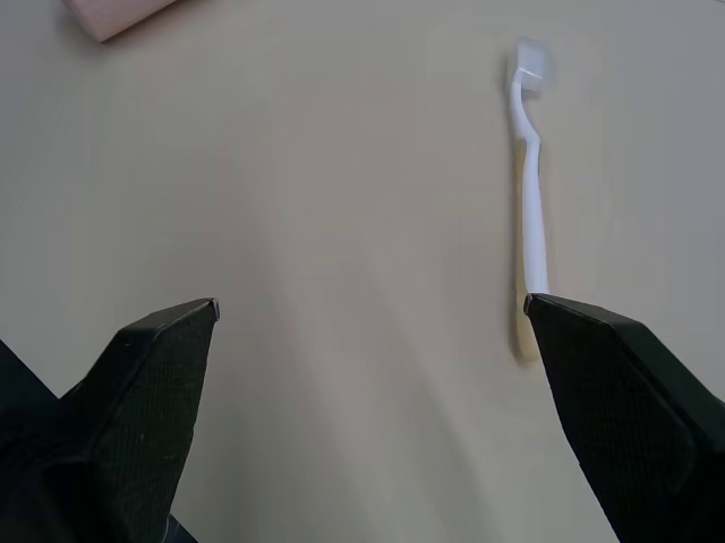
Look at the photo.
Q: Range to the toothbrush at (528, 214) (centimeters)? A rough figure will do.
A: Roughly 20 cm.
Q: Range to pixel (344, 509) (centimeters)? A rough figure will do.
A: Roughly 16 cm.
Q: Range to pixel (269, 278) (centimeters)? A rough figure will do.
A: Roughly 20 cm.
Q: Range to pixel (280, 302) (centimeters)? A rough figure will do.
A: Roughly 20 cm.
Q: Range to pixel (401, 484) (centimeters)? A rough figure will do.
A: Roughly 16 cm.
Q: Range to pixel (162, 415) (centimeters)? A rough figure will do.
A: Roughly 7 cm.
